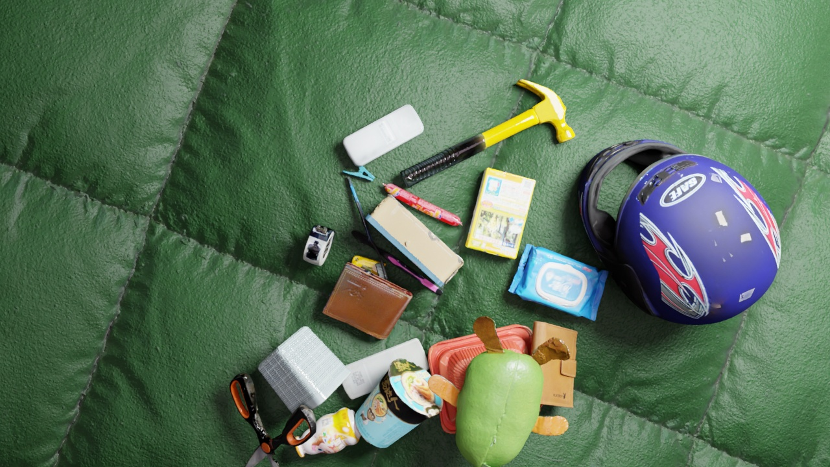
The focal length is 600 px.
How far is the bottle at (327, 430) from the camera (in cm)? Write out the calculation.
Opposite edges: (294, 448), (355, 423)
True span ≈ 11.0 cm
Span in the image = √((355 − 294)² + (448 − 423)²) = 66 px
Depth = focal length × true span / span in the image = 600 × 11.0 / 66 = 100.0 cm
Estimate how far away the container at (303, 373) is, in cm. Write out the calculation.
Opposite edges: (277, 347), (326, 400)
True span ≈ 11.8 cm
Span in the image = √((326 − 277)² + (400 − 347)²) = 72 px
Depth = focal length × true span / span in the image = 600 × 11.8 / 72 = 98.3 cm
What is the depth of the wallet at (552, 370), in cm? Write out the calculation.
Opposite edges: (554, 324), (552, 406)
True span ≈ 13.5 cm
Span in the image = √((554 − 552)² + (406 − 324)²) = 82 px
Depth = focal length × true span / span in the image = 600 × 13.5 / 82 = 98.8 cm
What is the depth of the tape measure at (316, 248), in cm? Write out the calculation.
Opposite edges: (325, 226), (311, 264)
True span ≈ 6.6 cm
Span in the image = √((325 − 311)² + (264 − 226)²) = 40 px
Depth = focal length × true span / span in the image = 600 × 6.6 / 40 = 99.0 cm
